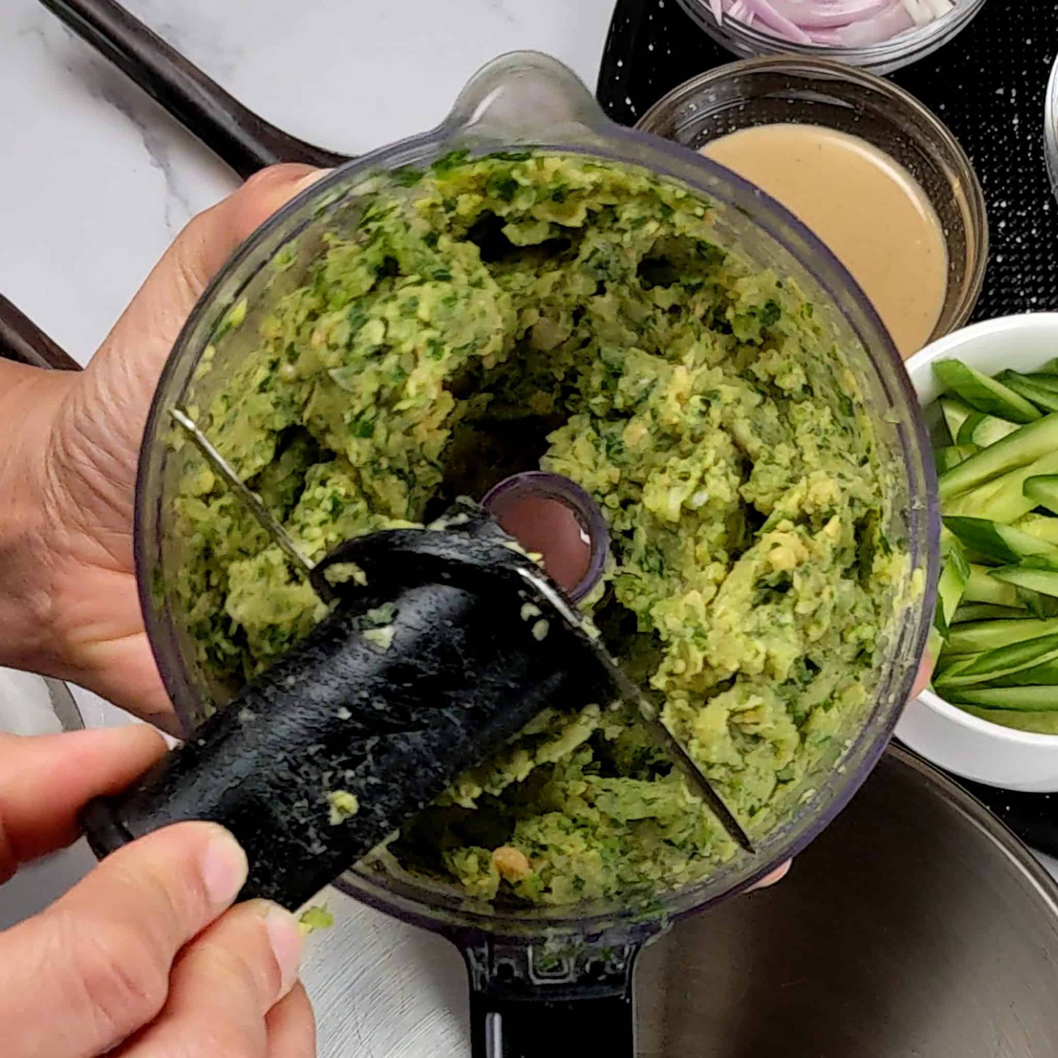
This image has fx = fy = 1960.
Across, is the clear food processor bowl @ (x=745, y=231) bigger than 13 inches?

No.

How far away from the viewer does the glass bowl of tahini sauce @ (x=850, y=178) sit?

24.0 inches.

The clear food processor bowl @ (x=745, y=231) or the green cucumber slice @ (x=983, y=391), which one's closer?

The clear food processor bowl.

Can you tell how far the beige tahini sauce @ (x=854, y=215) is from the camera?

23.8 inches.

